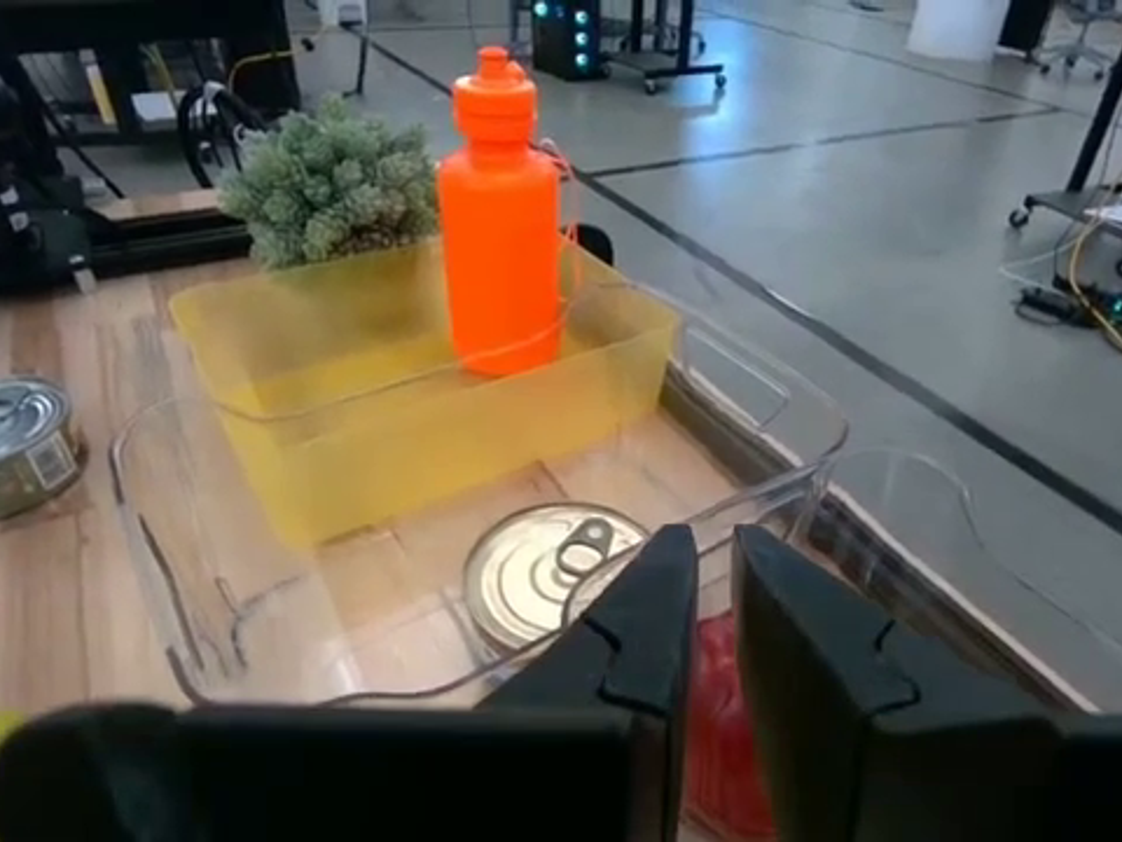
Estimate the distance between the camera and the green leafy plant at x=330, y=195. Use cm.

It's roughly 48.5 centimetres from the lens.

Along the viewing direction, how far away is the orange bottle at x=496, y=176 in cm?

43.9 centimetres from the camera.

What width must the gripper clear to close on the green leafy plant at x=330, y=195 in cm?

Close to 9.1 centimetres.

Straight-line distance, the yellow bin at x=372, y=431 to the orange bottle at x=496, y=176 in cm?

Roughly 17.1 centimetres in a straight line.

Report the longest visible dimension of the green leafy plant at x=330, y=195. Use cm.

around 13.5 centimetres

What is the distance between the camera and the yellow bin at x=372, y=431 in cm?

I'd say 36.3 centimetres.

